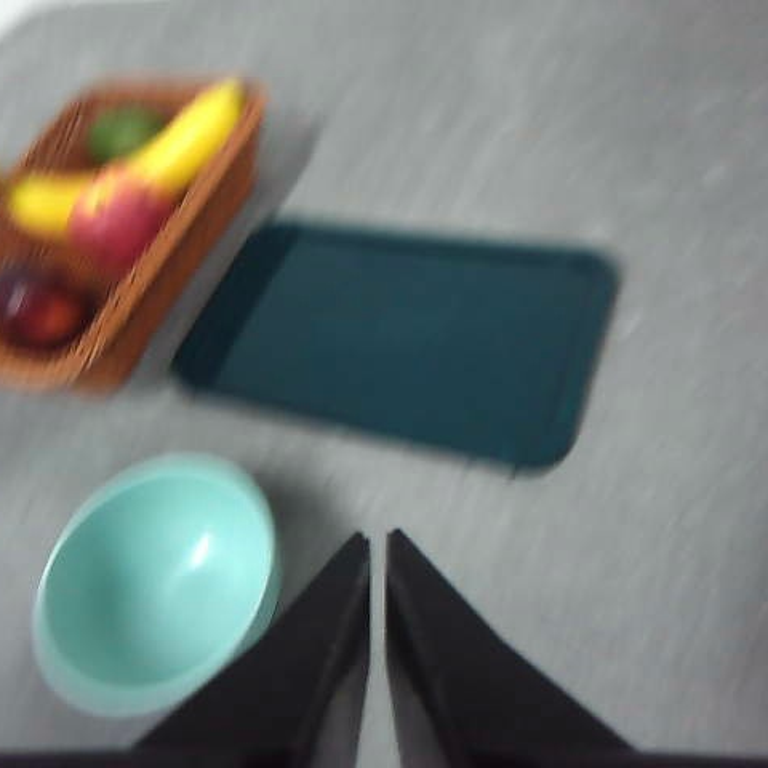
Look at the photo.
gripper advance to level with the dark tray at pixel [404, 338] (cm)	32.8
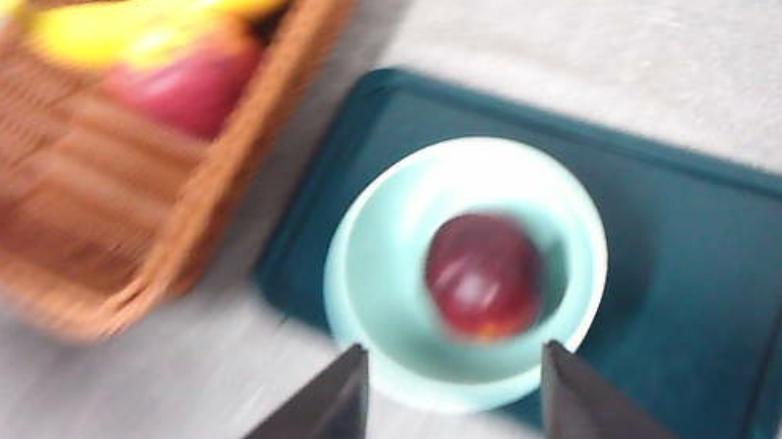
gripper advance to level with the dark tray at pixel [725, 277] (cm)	19.6
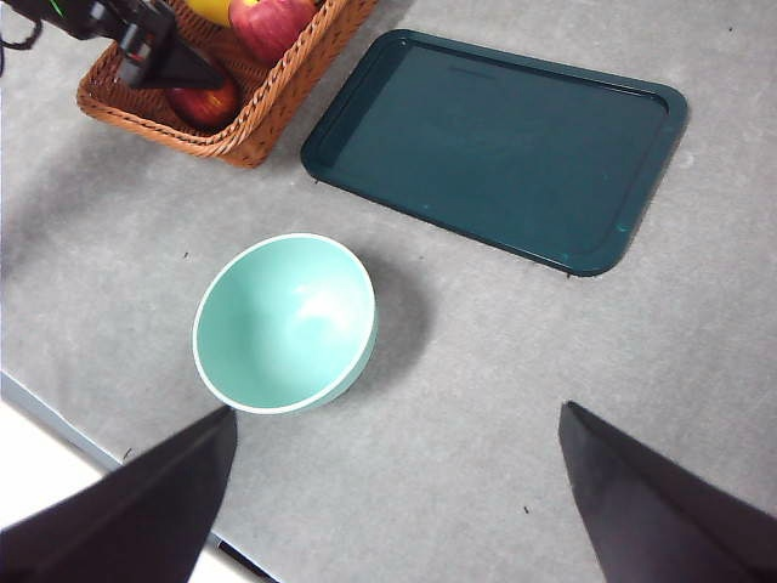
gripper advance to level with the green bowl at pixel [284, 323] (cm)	25.9
